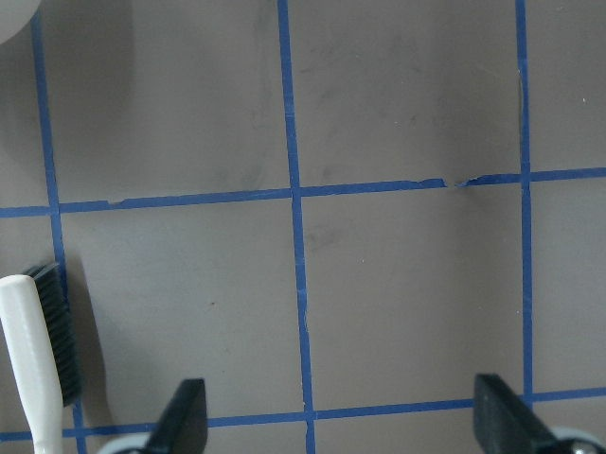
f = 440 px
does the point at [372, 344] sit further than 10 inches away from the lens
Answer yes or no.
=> yes
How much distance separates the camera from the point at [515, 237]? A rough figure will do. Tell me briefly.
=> Along the camera's viewing axis, the point at [515, 237] is 18 inches out.
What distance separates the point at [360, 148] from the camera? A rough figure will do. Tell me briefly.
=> The z-distance from the camera to the point at [360, 148] is 18 inches.
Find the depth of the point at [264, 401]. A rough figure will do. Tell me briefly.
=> From the lens, the point at [264, 401] is about 18 inches away.
